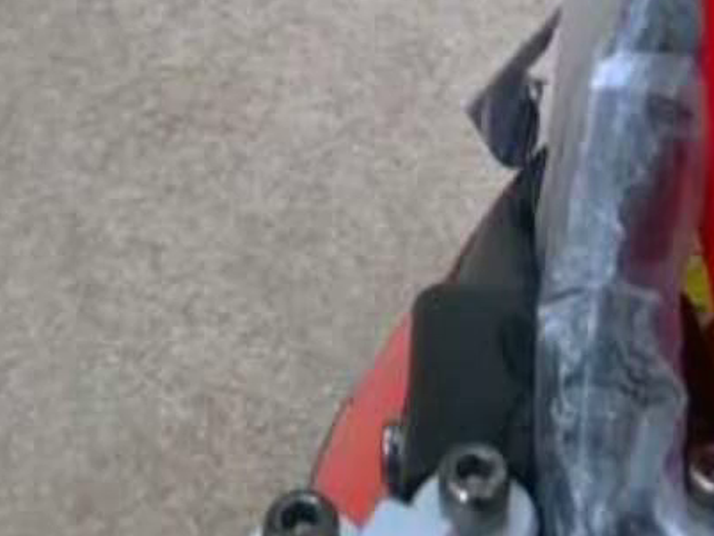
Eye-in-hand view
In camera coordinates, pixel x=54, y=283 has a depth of 0.405 m.
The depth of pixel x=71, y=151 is 0.430 m.
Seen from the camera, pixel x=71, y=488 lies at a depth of 0.373 m.
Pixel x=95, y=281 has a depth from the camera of 0.408 m.
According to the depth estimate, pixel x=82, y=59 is 0.450 m from the camera.
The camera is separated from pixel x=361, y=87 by 0.480 m.
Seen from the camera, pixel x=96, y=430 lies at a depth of 0.384 m.
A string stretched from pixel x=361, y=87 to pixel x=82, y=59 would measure 0.141 m.
